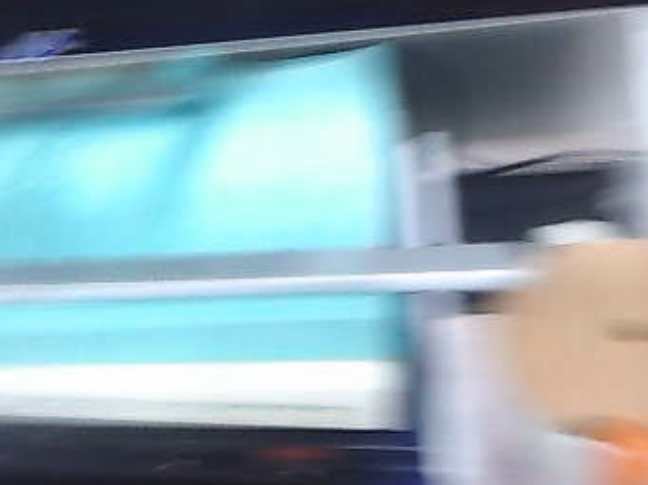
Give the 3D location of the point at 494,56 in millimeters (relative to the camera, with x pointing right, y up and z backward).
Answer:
(97, 107, -512)

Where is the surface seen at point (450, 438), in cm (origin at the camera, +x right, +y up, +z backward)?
(4.9, -7.7, -34.8)

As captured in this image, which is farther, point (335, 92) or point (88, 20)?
point (335, 92)

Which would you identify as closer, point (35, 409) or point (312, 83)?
point (35, 409)

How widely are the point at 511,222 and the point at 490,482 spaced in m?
0.15

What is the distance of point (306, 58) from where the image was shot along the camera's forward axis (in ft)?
1.56

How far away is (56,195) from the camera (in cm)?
39.9

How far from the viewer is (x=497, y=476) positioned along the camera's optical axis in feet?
1.26

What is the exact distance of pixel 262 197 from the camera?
385 millimetres

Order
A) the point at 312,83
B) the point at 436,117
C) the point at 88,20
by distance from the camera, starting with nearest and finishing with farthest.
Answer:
the point at 88,20 → the point at 312,83 → the point at 436,117

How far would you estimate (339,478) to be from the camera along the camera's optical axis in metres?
0.34

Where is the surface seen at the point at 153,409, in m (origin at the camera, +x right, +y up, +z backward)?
(-0.071, -0.070, -0.358)

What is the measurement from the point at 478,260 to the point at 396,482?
91 mm

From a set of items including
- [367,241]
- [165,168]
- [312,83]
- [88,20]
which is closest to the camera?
[88,20]

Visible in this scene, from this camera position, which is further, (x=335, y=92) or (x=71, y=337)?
(x=335, y=92)

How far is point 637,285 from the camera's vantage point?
1.158ft

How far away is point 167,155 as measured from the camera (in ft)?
1.36

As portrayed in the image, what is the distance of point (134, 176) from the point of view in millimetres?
405

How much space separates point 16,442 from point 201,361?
0.292ft

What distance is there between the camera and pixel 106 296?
1.131ft

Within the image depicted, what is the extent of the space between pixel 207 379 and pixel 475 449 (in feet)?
0.42

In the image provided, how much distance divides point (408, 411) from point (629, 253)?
0.362ft

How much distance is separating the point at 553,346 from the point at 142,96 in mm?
242
